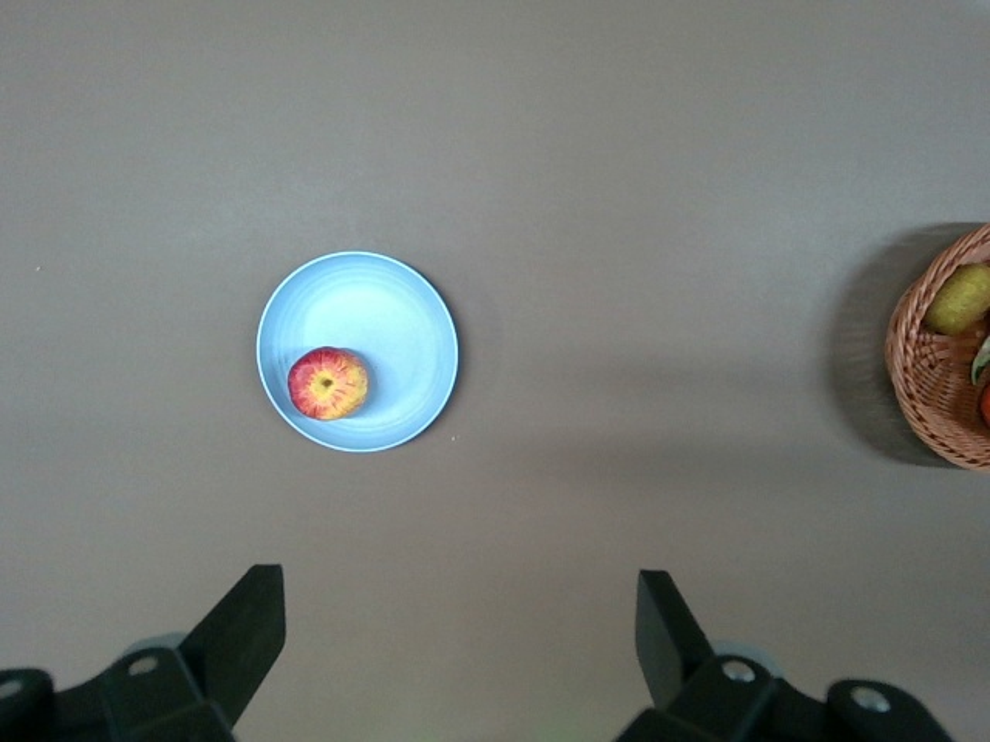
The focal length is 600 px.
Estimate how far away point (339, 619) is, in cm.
65.8
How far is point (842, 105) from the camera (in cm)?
57.9
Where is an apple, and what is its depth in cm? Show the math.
Position in the image: (328, 379)
Edges: (288, 383), (367, 383)
Apparent size = 367 − 288 = 79 px
True size ≈ 7.2 cm
Depth = focal length × true size / apparent size = 600 × 7.2 / 79 = 54.7 cm
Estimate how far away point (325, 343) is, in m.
0.608
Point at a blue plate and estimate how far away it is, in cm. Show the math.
Position in the image: (362, 302)
Edges: (257, 351), (457, 351)
Apparent size = 457 − 257 = 200 px
True size ≈ 19.7 cm
Depth = focal length × true size / apparent size = 600 × 19.7 / 200 = 59.1 cm
